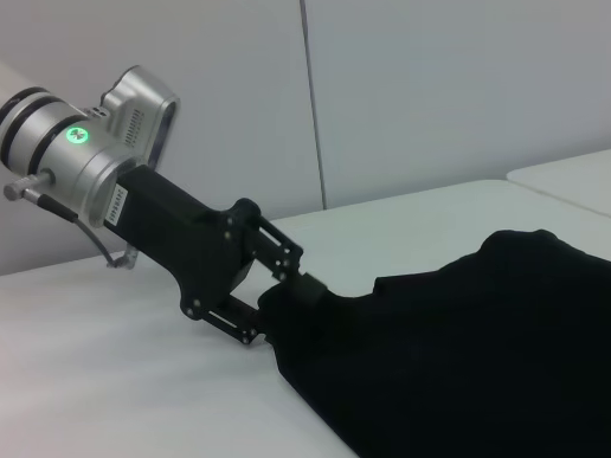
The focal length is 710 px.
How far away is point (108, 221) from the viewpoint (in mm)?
458

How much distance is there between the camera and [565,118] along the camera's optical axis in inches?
33.50

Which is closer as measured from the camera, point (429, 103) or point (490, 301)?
point (490, 301)

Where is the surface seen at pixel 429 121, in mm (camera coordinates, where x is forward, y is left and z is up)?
(799, -139, 121)

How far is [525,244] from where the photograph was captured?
0.565 metres

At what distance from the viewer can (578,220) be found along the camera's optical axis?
2.113ft

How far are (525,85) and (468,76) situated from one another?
7.6 cm

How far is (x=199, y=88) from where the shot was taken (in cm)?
71.6

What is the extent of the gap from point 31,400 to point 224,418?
132mm

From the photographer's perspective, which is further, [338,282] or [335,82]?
[335,82]

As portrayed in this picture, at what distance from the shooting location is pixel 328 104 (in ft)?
2.490

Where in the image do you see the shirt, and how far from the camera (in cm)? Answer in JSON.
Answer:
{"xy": [522, 360], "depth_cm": 41.6}

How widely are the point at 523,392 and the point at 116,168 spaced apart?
0.898 feet

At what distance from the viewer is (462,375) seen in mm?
408

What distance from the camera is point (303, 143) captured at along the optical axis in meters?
0.764

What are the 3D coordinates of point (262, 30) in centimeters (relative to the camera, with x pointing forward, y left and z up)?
(71.6, 4.2, 19.7)

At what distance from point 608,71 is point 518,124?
0.130m

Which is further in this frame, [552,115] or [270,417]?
[552,115]
